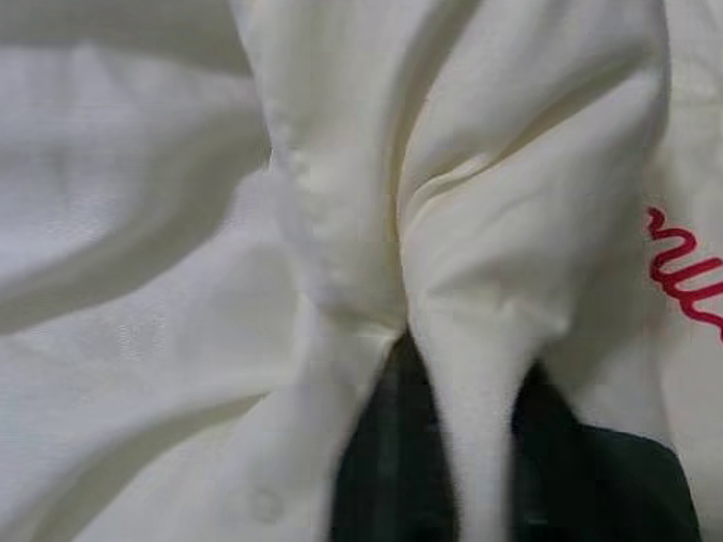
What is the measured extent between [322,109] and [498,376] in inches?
1.83

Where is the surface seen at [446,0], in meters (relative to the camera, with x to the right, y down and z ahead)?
(0.011, -0.036, 0.080)

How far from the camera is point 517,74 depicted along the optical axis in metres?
0.082

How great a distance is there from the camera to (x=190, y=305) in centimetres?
12.5

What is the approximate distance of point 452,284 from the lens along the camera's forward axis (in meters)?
0.078

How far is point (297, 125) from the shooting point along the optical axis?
9.2 centimetres

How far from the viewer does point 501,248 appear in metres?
0.079

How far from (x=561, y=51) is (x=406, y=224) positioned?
3.3 centimetres

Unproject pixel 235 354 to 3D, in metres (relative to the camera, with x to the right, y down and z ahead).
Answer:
(-0.024, 0.016, 0.119)

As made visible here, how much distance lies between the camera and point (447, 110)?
83 millimetres

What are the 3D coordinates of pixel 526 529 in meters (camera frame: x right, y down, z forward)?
(0.017, 0.027, 0.063)

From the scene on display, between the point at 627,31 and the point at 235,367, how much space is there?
0.295 ft

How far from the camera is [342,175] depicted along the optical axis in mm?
91

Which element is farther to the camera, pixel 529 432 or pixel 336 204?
pixel 336 204

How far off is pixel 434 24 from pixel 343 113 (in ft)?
0.059

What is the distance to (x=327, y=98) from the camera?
89mm

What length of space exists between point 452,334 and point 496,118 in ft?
0.104

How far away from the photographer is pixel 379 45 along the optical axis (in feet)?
0.278
